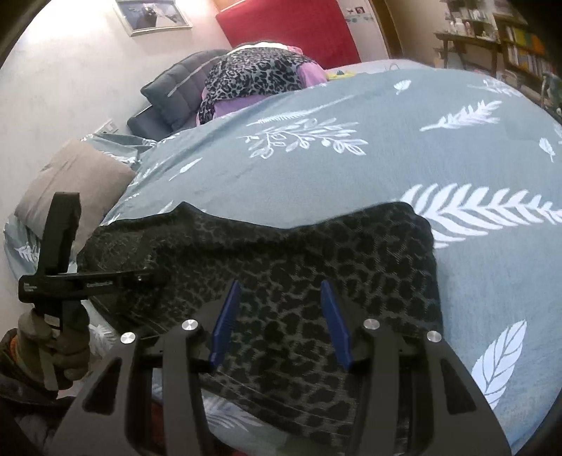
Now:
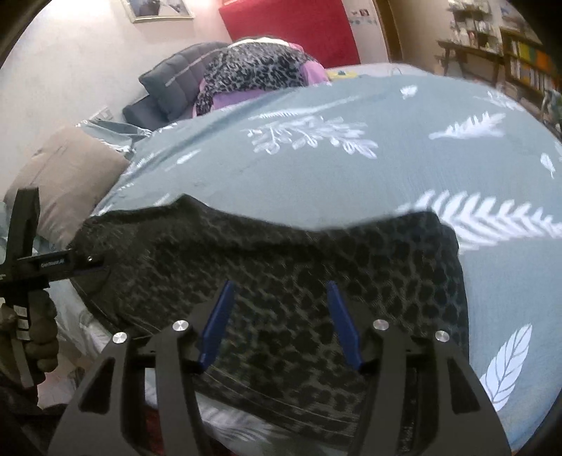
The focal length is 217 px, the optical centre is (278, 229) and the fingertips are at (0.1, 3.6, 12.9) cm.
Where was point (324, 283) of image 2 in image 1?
[294, 277]
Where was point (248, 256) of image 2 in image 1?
[232, 255]
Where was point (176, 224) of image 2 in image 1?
[174, 230]
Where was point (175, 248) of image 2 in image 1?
[173, 252]
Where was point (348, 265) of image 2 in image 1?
[316, 259]
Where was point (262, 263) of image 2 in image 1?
[243, 262]
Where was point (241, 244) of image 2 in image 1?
[225, 245]
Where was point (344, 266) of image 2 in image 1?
[312, 260]
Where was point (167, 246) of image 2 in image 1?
[166, 250]
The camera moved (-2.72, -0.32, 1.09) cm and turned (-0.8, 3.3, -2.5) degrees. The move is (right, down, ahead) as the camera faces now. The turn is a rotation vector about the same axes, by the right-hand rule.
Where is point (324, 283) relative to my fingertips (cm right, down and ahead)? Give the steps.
Same point in image 1: (294, 277)
Lens distortion: small
With the camera's turn undone = (294, 277) rotated by (0.8, -3.3, 2.5) degrees = (279, 274)
Parallax in x = 279 − 324 = -45 px
Pixels from centre = 279 − 278 = 1 px
Depth = (focal length × move right − pixels from centre × move ahead) / parallax = (217 × (-2.72) − 1 × 1.09) / (-45) = (-590.24 − 1.09) / (-45) = -591.33 / (-45) = 13.1 cm
Right of the camera ≈ 2.9 cm
Down from the camera ≈ 3.4 cm
From the fingertips = (right, down, depth) − fingertips = (2.9, 3.4, 13.1) − (0.1, 3.6, 12.9) = (2.8, -0.2, 0.2) cm
Between the fingers? maybe
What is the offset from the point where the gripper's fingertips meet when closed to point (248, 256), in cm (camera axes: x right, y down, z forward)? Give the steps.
Same point in image 1: (232, 255)
Lens distortion: small
With the camera's turn undone = (232, 255) rotated by (0.8, -3.3, 2.5) degrees = (218, 250)
Parallax in x = 218 − 248 = -30 px
Pixels from centre = 218 − 278 = -60 px
Depth = (focal length × move right − pixels from centre × move ahead) / parallax = (217 × (-2.72) − (-60) × 1.09) / (-30) = (-590.24 − (-65.4)) / (-30) = -524.84 / (-30) = 17.5 cm
Right of the camera = (x − centre x) × depth / focal length = (248 − 278) × 17.5 / 217 = -2.4 cm
Down from the camera = (y − centre y) × depth / focal length = (256 − 229) × 17.5 / 217 = 2.2 cm
From the fingertips = (right, down, depth) − fingertips = (-2.4, 2.2, 17.5) − (0.1, 3.6, 12.9) = (-2.5, -1.4, 4.6) cm
Between the fingers? no
